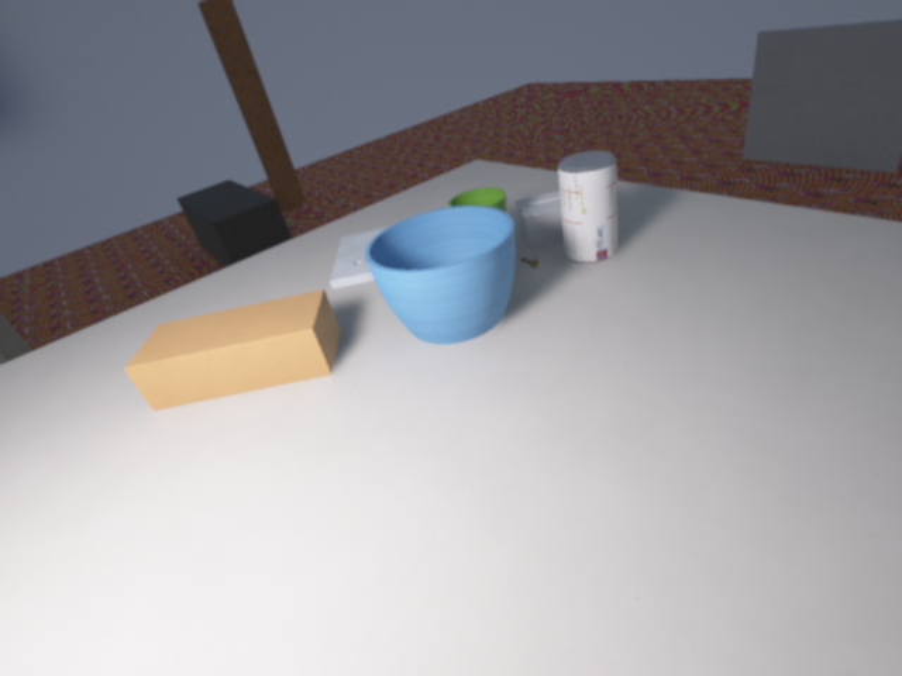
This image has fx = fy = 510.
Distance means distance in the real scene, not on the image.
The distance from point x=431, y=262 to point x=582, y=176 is 20.3 centimetres.
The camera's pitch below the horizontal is 34°.
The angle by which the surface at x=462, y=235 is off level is 82°.
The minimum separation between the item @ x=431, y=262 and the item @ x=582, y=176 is 9.1 centimetres.
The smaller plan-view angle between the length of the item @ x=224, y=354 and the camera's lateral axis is 4°.
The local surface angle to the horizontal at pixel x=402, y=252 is 82°.
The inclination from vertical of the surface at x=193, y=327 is 90°.
